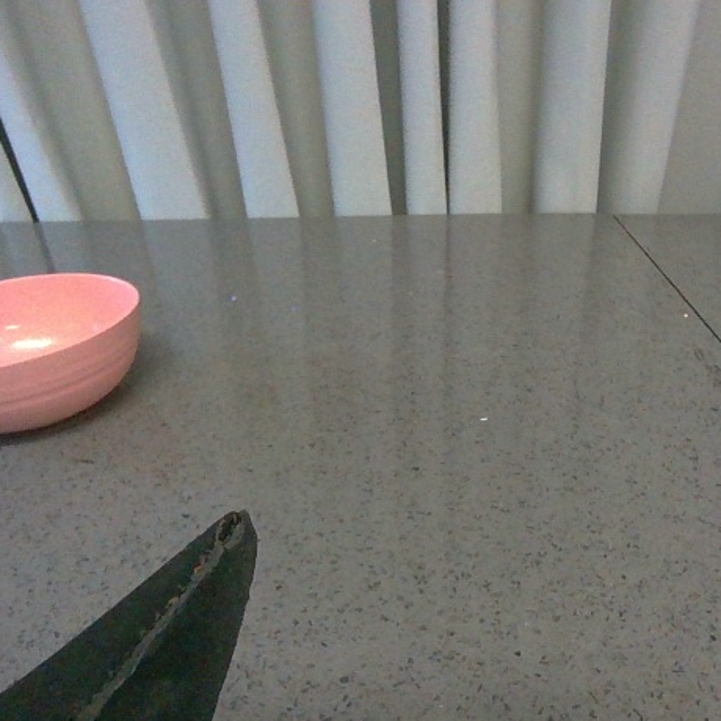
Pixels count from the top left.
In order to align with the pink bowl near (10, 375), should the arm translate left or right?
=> Left.
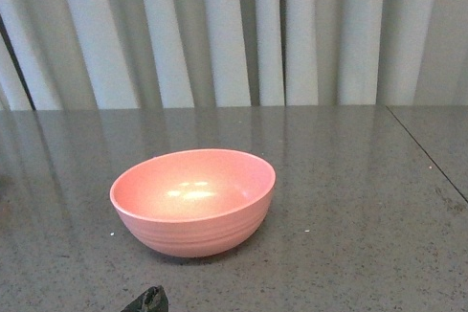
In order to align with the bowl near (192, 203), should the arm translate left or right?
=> Left.
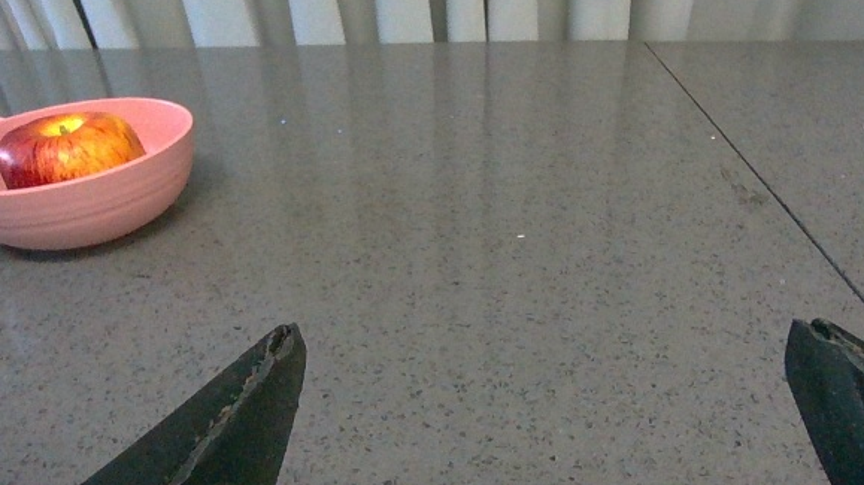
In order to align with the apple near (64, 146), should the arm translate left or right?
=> Left.
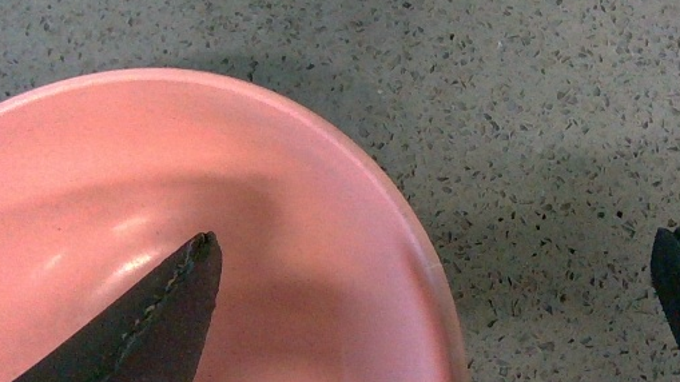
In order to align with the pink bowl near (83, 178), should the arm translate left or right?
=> Left.
